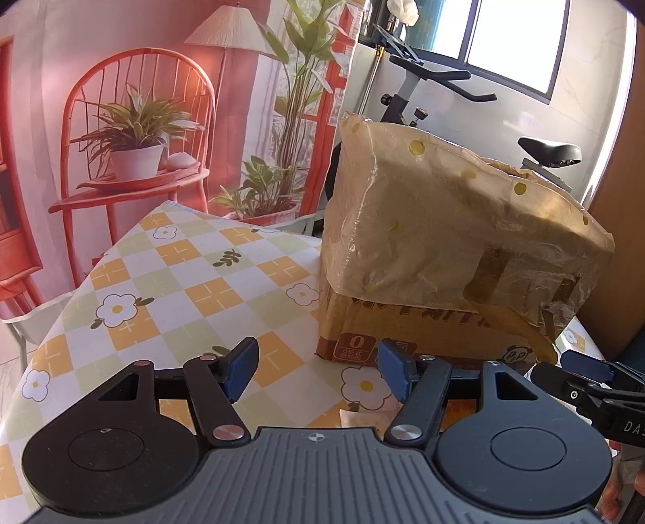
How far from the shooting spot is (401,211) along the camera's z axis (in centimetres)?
20.3

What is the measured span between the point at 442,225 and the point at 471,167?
1.92 inches

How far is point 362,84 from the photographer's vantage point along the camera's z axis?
1374 millimetres

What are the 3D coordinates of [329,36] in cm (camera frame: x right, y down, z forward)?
(3.8, -75.5, 75.1)

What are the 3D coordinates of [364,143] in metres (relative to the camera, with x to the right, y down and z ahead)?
(0.033, -0.090, 0.198)

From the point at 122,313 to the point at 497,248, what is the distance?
0.39 m

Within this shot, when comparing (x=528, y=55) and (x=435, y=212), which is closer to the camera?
(x=435, y=212)

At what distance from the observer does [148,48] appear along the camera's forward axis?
1.486 ft

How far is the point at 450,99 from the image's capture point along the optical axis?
114.2 cm

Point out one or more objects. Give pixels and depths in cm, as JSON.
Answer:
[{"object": "translucent yellowish plastic bag", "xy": [444, 225], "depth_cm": 20.5}, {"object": "worktop", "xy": [169, 282], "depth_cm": 35.7}]

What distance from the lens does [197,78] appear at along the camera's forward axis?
58.6cm

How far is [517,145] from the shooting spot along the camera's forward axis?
99.1 cm

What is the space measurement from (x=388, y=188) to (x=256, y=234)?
32.7cm

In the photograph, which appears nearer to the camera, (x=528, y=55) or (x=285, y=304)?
(x=285, y=304)

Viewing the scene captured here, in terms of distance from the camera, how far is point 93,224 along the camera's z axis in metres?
0.61

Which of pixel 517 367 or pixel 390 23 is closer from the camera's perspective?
pixel 517 367

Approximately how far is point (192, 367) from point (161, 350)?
22.8cm

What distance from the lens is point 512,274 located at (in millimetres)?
224
